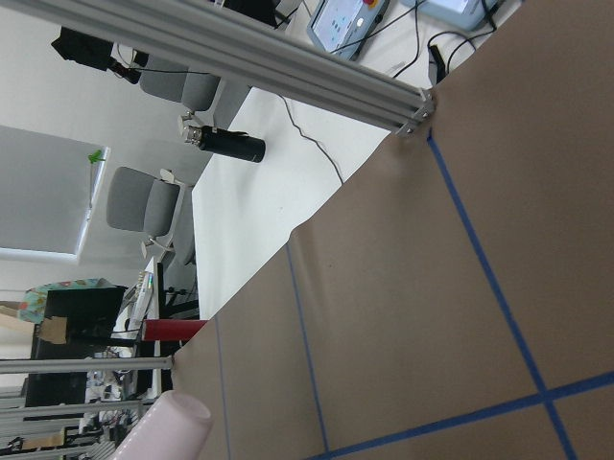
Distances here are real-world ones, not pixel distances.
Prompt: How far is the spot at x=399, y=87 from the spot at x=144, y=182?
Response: Going straight from the spot at x=399, y=87 to the spot at x=144, y=182 covers 267.7 centimetres.

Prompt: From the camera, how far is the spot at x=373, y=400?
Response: As far as I can tell, the spot at x=373, y=400 is 64.1 centimetres from the camera.

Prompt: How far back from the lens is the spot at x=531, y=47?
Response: Relative to the camera, the spot at x=531, y=47 sits at a depth of 49.4 centimetres.

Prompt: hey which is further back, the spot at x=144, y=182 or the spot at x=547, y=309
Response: Of the spot at x=144, y=182 and the spot at x=547, y=309, the one sitting further away is the spot at x=144, y=182.

